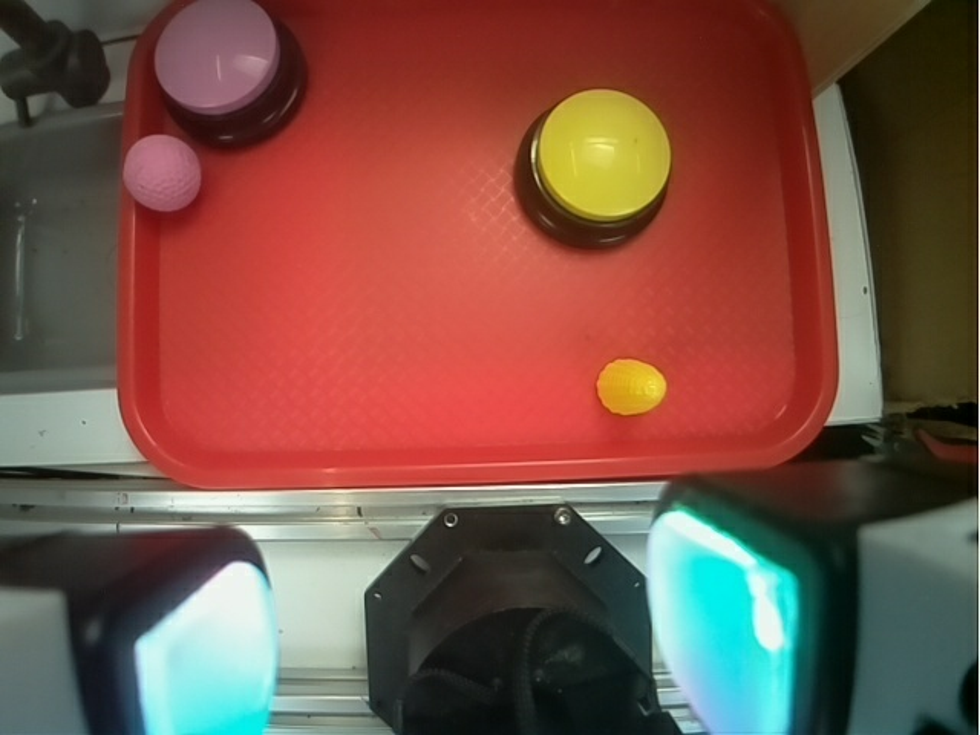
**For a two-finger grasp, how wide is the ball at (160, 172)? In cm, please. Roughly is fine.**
The width of the ball at (160, 172) is 4 centimeters.

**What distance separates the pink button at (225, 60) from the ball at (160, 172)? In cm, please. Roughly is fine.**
The direct distance between the pink button at (225, 60) and the ball at (160, 172) works out to 7 centimeters.

